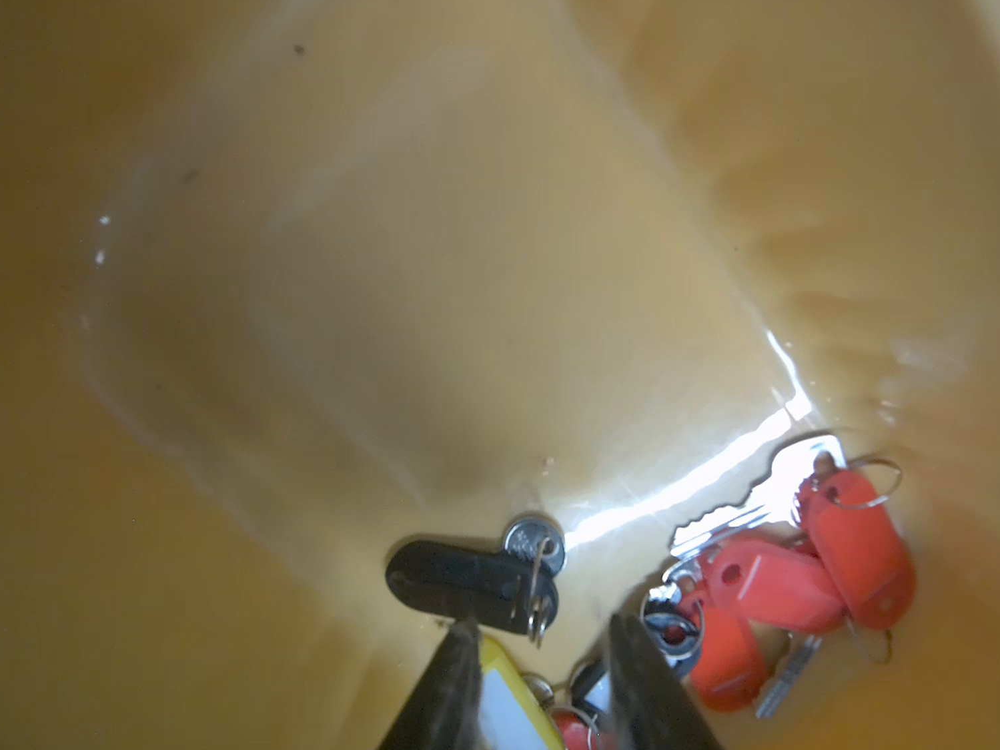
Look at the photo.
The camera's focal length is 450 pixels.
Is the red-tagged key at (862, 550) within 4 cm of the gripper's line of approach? No
